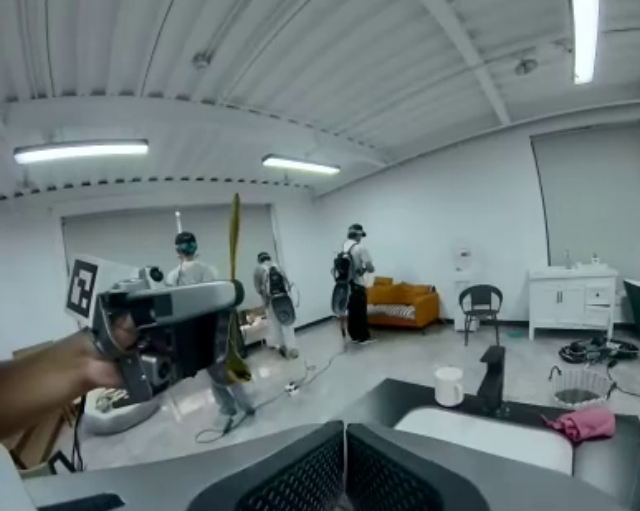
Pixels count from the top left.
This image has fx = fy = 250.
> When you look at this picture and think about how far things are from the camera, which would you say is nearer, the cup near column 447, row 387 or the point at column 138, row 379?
point at column 138, row 379
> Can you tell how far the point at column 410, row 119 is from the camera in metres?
2.93
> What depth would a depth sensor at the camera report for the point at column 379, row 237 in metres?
4.30
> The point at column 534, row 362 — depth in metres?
1.74
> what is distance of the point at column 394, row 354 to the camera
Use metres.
2.74
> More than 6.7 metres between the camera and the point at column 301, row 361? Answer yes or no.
No
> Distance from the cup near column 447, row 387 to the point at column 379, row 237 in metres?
3.86
